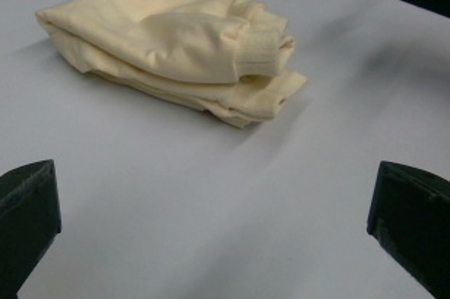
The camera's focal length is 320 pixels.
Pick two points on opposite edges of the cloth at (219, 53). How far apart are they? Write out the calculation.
Actual size ≈ 20.7 cm
Edge pixels: (68, 1), (303, 83)
Size in pixels = √((303 − 68)² + (83 − 1)²) = 249 px
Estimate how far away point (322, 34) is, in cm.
37.8
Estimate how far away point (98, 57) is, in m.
0.240
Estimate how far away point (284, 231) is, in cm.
19.7
